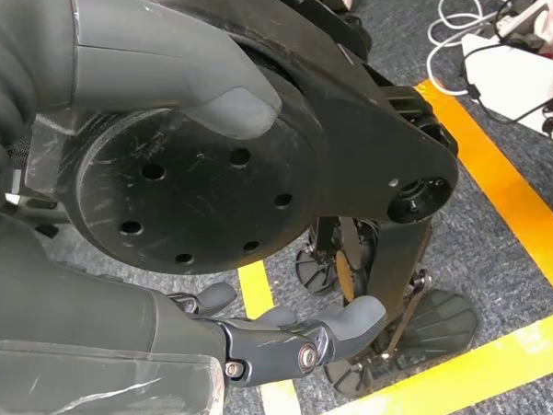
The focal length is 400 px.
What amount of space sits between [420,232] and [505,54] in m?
0.447

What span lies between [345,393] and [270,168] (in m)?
0.574

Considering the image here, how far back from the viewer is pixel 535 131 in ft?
2.200

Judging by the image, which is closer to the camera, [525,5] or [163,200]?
[163,200]

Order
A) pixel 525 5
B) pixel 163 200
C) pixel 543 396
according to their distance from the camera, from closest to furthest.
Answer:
pixel 163 200 → pixel 543 396 → pixel 525 5

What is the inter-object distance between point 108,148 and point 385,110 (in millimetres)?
150

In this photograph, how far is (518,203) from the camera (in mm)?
637

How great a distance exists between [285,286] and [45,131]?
697 millimetres

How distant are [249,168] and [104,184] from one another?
2.24 inches

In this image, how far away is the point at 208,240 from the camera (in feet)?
0.614

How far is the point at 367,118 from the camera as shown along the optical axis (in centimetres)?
21.9

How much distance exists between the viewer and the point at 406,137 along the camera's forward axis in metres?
0.241

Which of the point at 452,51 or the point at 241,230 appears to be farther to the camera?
the point at 452,51

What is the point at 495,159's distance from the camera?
2.261 ft

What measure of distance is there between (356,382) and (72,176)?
23.36 inches

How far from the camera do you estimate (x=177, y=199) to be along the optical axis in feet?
0.537

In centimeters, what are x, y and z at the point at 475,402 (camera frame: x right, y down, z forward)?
(27.6, 27.1, 54.6)

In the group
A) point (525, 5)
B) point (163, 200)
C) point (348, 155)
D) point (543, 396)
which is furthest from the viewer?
point (525, 5)

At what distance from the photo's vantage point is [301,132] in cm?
16.0

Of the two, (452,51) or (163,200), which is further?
(452,51)

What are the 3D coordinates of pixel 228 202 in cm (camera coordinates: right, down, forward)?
(-2.1, -0.2, 17.3)

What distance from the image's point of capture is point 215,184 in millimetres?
163

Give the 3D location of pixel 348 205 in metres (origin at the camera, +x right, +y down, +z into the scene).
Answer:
(0.049, -0.001, 0.272)
